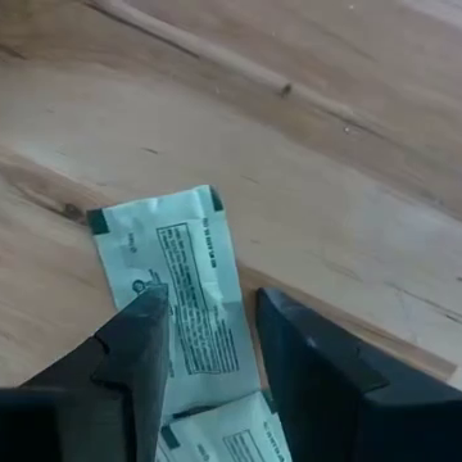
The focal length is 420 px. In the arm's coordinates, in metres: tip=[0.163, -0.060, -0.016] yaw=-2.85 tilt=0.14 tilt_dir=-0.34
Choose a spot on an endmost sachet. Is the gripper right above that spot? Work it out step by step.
Endmost sachet: pixel (172, 262)
Where the gripper would land: (220, 307)
Gap right in the picture ≈ -0.012 m
Gap up in the picture ≈ 0.013 m
Picture right, in the arm's axes = (cos(yaw), sin(yaw)) = (cos(-2.85), sin(-2.85)) = (-0.958, -0.287)
Picture up, in the arm's axes = (-sin(yaw), cos(yaw)) = (0.287, -0.958)
Move = gap right × picture right + gap up × picture up = -0.012 × (-0.958, -0.287) + 0.013 × (0.287, -0.958) = (0.015, -0.009) m
Target = tip + move = (0.163, -0.060) + (0.015, -0.009) = (0.178, -0.069) m
Length of the move = √(0.015² + (-0.009)²) = 0.017 m
Lined up (within 0.02 m)? 0.017 < 0.02, so yes
